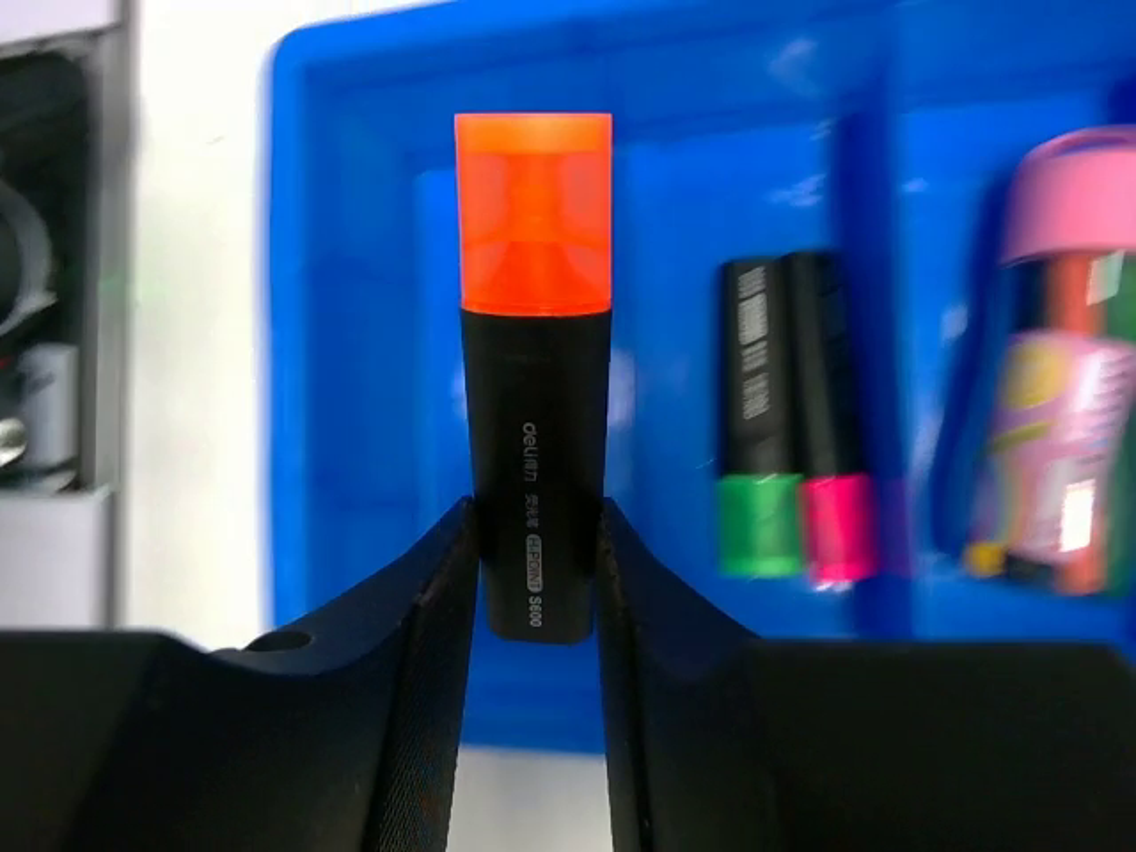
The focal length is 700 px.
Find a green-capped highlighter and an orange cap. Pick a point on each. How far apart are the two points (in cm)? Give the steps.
Green-capped highlighter: pixel (758, 515), depth: about 21.6 cm
Orange cap: pixel (535, 173), depth: about 10.5 cm
Offset in the image plane: about 9.1 cm
Depth offset = 21.6 - 10.5 = 11.1 cm
Distance = sqrt(offset in the image plane^2 + depth offset^2) = sqrt(9.1^2 + 11.1^2) = 14.4 cm
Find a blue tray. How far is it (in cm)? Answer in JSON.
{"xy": [858, 128], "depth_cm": 22.4}
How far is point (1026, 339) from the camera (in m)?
0.193
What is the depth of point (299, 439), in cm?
19.7
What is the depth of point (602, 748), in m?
0.172
